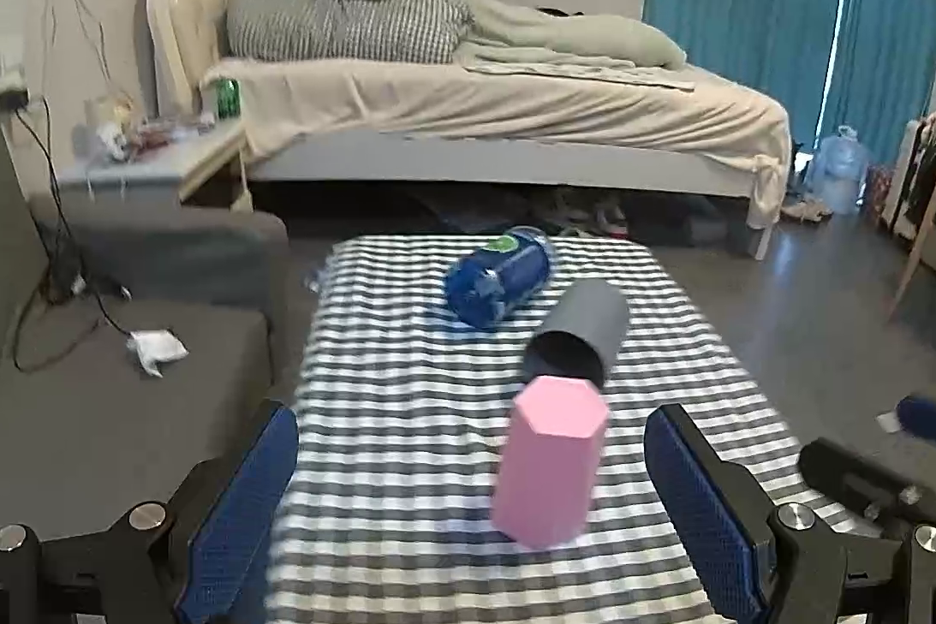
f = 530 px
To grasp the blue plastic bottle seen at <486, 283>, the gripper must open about 6 centimetres.
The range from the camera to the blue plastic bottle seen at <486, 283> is 47 centimetres.
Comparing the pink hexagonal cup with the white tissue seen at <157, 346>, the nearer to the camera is the pink hexagonal cup.
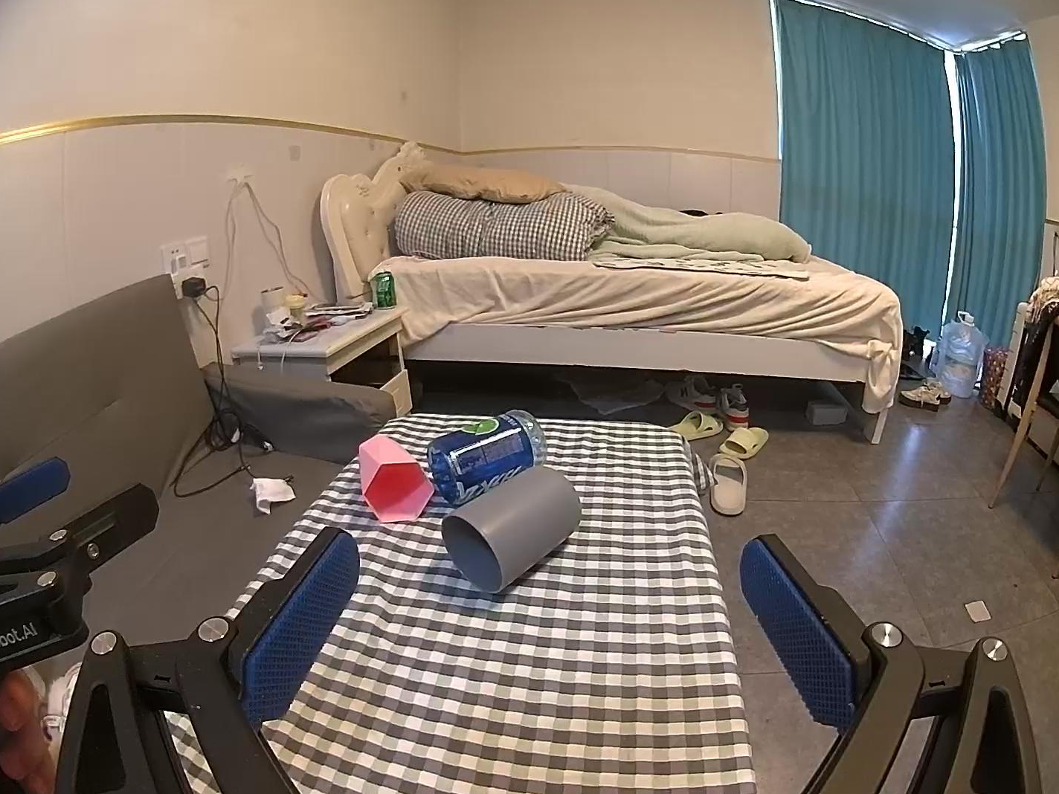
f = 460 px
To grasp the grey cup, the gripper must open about 7 centimetres.
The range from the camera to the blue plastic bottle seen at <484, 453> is 44 centimetres.
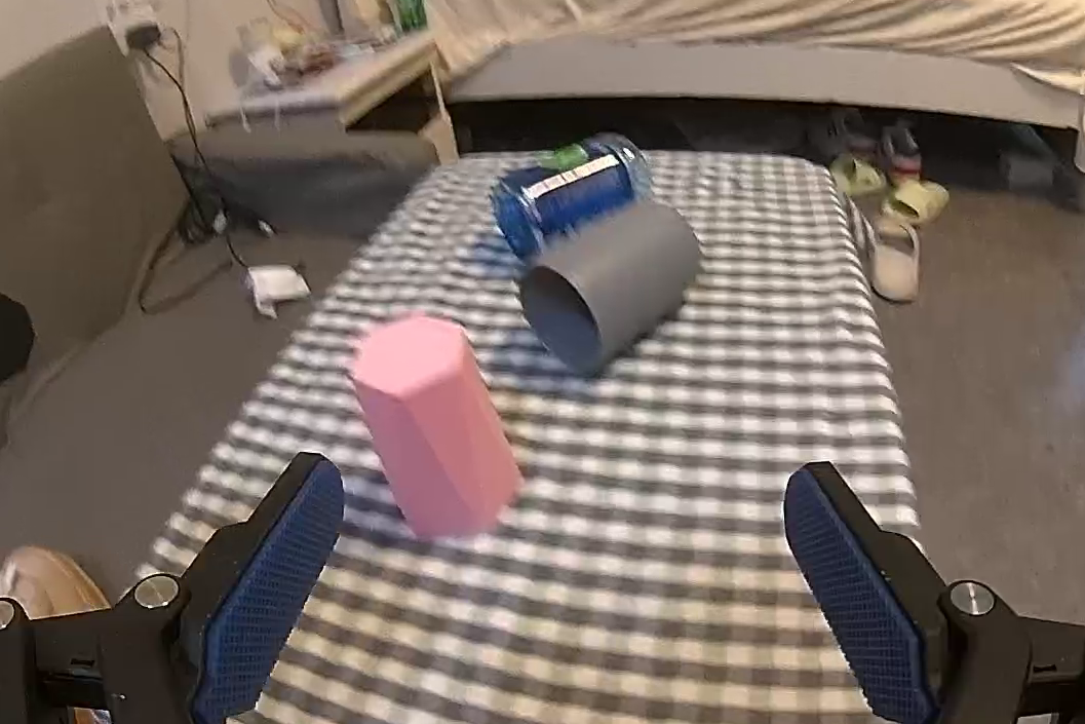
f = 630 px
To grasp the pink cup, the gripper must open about 6 centimetres.
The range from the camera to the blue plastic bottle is 47 centimetres.
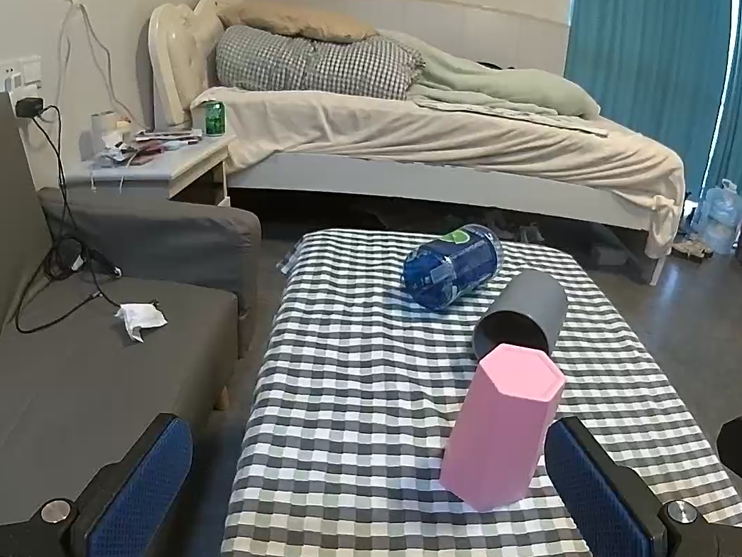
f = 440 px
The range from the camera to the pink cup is 23 centimetres.
